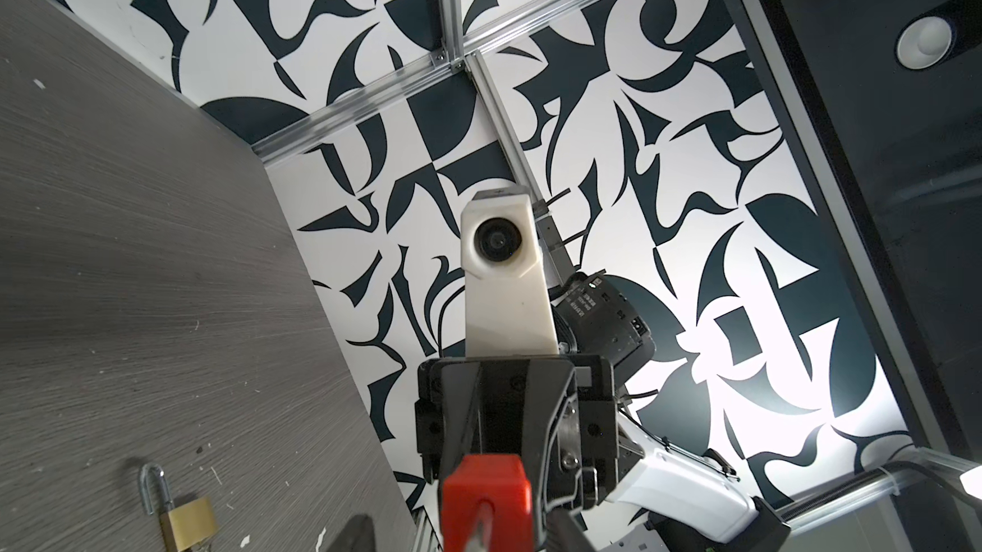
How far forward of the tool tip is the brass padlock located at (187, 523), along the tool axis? That'd be 11.8 cm.
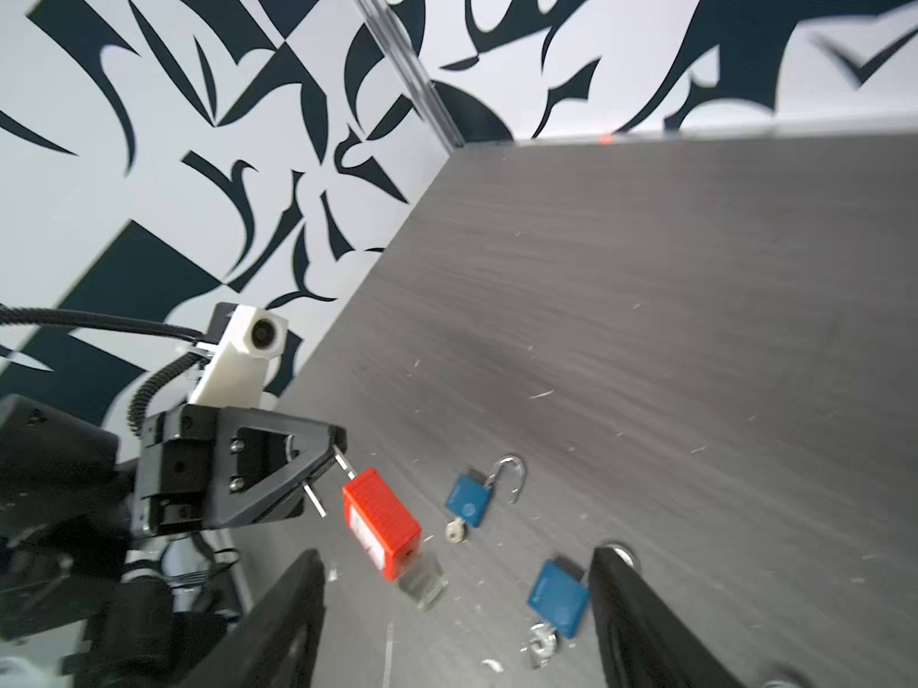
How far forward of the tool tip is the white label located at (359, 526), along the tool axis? That'd be 8.1 cm.
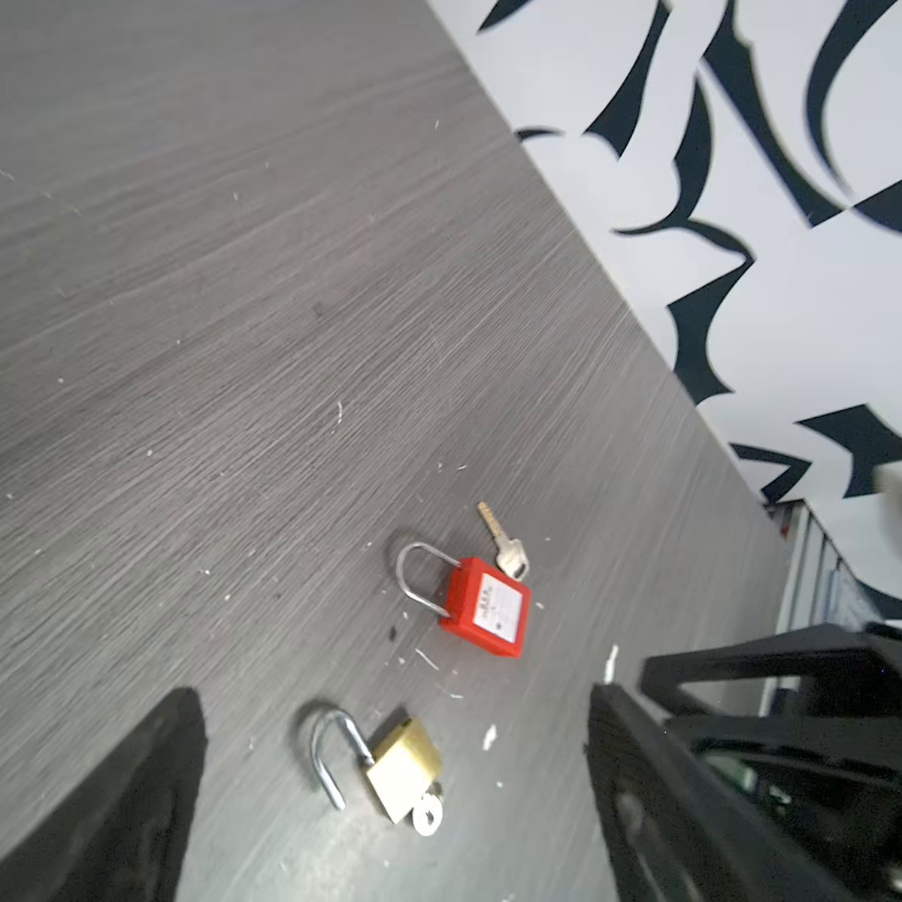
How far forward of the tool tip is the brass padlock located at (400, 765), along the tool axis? That'd be 8.9 cm.
